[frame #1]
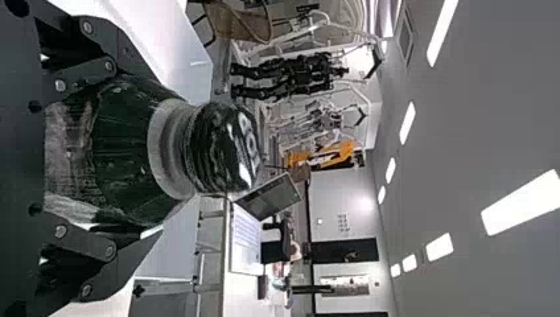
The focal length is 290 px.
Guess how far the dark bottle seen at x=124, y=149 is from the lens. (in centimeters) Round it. The depth is 11 centimeters.
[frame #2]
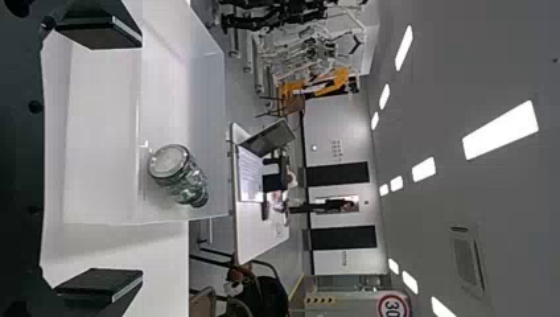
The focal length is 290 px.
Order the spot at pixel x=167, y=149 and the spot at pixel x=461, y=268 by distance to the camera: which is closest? The spot at pixel x=167, y=149.
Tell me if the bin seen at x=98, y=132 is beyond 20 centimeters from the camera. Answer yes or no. yes
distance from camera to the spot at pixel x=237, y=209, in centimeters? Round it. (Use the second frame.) Approximately 117 centimeters.
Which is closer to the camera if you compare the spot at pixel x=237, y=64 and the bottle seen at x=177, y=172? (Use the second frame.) The bottle seen at x=177, y=172 is closer to the camera.
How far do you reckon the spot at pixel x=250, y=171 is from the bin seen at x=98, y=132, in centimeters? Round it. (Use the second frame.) The distance is about 108 centimeters.
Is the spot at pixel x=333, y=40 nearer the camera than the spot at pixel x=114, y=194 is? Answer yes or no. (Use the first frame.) no
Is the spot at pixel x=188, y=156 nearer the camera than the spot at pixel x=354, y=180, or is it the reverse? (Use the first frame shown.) The spot at pixel x=188, y=156, I think.
